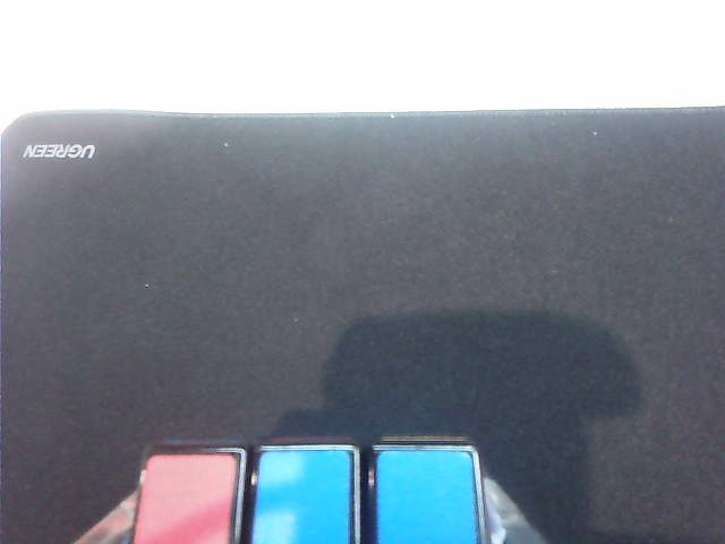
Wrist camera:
closer to viewer pixel [249, 345] vs pixel [342, 108]:
pixel [249, 345]
real distance pixel [315, 400] to pixel [249, 345] (inches):
1.2
pixel [599, 120] depth (inches):
6.7
camera range to pixel [491, 137] (inches):
7.0
pixel [369, 129] depth (from camera) (inches):
7.5
direct distance pixel [599, 120]–pixel [491, 137] (inches):
1.4
